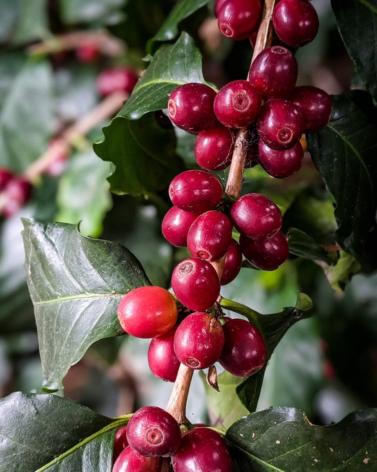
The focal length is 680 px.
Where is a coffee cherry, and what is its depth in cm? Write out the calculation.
Position in the image: (147, 312)
Edge pixels: (117, 316), (176, 307)
Span in pixels = sqrt((176 - 117)^2 + (316 - 307)^2) = 60 px
Real span ≈ 1.5 cm
Depth = focal length * real span / span in pixels = 680 * 1.5 / 60 = 17.0 cm
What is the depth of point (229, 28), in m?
0.205
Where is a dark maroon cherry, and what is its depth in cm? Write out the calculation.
Position in the image: (242, 348)
Edge pixels: (238, 318), (247, 376)
Span in pixels = sqrt((247 - 238)^2 + (376 - 318)^2) = 59 px
Real span ≈ 1.5 cm
Depth = focal length * real span / span in pixels = 680 * 1.5 / 59 = 17.3 cm
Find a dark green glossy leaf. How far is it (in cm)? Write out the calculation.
Position in the image: (75, 291)
Edge pixels: (59, 388), (76, 226)
Span in pixels = sqrt((76 - 59)^2 + (388 - 226)^2) = 163 px
Real span ≈ 4.8 cm
Depth = focal length * real span / span in pixels = 680 * 4.8 / 163 = 20.0 cm
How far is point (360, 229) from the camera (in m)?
0.207
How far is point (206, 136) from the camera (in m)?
0.190
